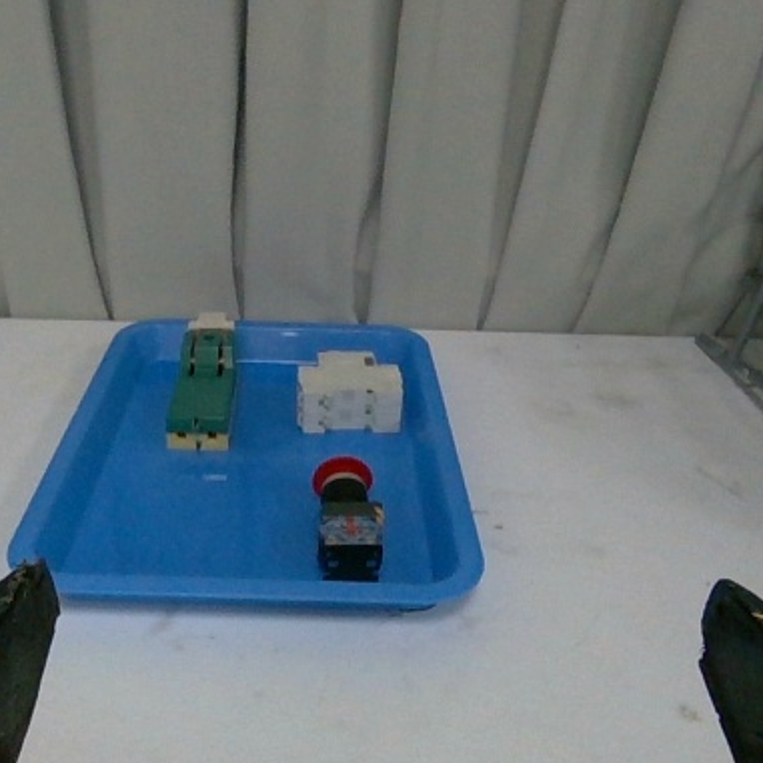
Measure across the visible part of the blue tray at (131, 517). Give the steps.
Actual size ≈ 26.1 cm
Edge pixels: (52, 457), (460, 470)
Apparent size = √((460 - 52)² + (470 - 457)²) = 408 px
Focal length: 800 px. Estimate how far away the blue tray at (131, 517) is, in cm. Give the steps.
Distance from the camera = focal length · actual size / apparent size = 800 · 26.1 / 408 = 51.2 cm
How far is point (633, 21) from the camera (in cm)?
60.2
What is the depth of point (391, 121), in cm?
63.3
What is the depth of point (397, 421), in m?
0.594
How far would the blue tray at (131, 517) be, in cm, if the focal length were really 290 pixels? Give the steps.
Distance from the camera = focal length · actual size / apparent size = 290 · 26.1 / 408 = 18.6 cm
